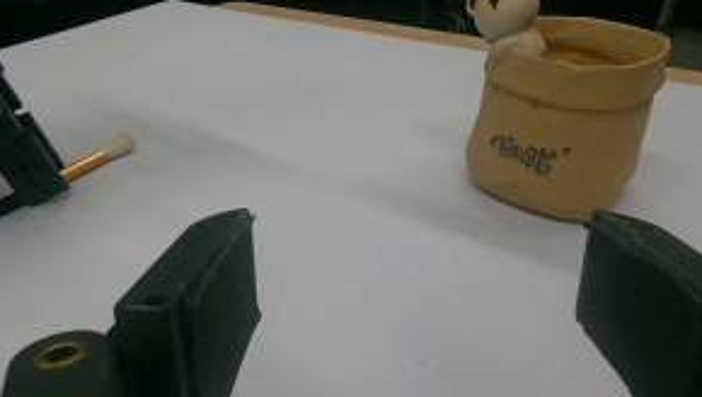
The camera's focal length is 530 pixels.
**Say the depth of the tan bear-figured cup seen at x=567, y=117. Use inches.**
That's 8.7 inches.

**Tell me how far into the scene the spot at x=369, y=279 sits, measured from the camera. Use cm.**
About 22.7 centimetres from the camera.

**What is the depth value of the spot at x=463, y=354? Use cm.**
Maybe 18.9 centimetres.

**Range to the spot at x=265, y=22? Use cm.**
Approximately 57.5 centimetres.

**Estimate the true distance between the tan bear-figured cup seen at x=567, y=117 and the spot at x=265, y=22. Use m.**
Looks like 0.427 metres.

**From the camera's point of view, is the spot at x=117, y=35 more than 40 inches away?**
no

